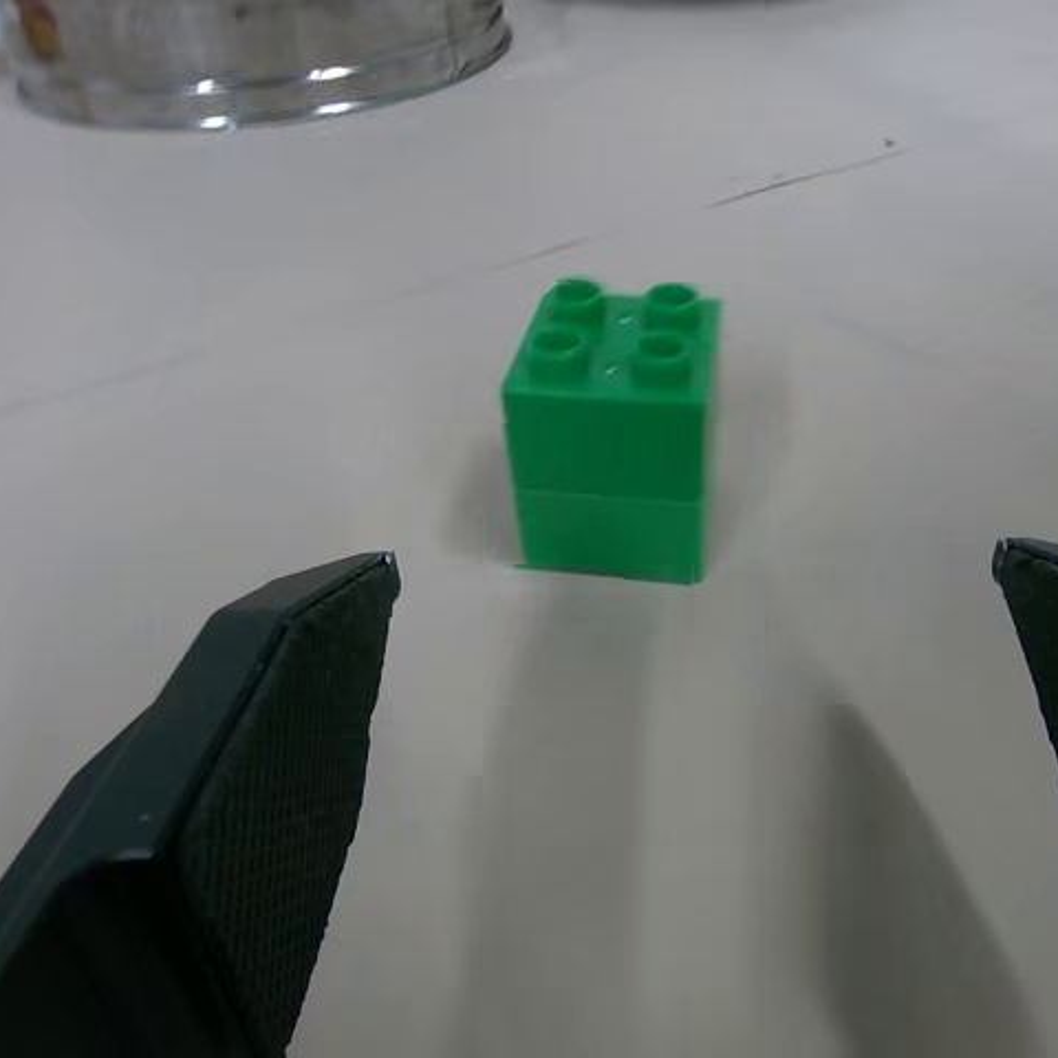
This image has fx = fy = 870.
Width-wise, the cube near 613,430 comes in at 31 millimeters.
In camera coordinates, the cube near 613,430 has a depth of 132 millimeters.
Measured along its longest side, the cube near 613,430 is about 48 millimeters.
